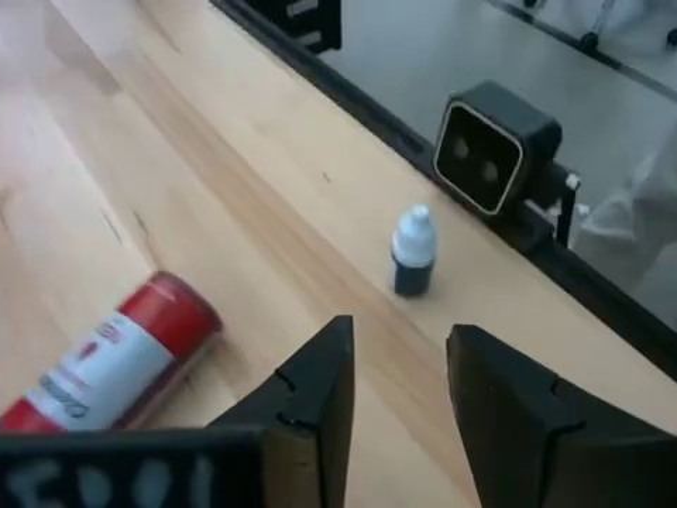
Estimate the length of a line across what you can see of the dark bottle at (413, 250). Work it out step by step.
Real size ~ 1.8 cm
Endpoints: (391, 250), (436, 250)
Size in the image = 436 - 391 = 45 px
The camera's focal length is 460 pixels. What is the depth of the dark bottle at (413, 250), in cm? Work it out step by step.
Depth = focal length * real size / size in the image = 460 * 1.8 / 45 = 18.4 cm
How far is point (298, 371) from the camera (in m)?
0.07
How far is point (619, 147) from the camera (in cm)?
150.1
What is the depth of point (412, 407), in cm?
17.5
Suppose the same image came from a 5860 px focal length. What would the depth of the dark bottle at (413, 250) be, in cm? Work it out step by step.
Depth = focal length * real size / size in the image = 5860 * 1.8 / 45 = 234.4 cm
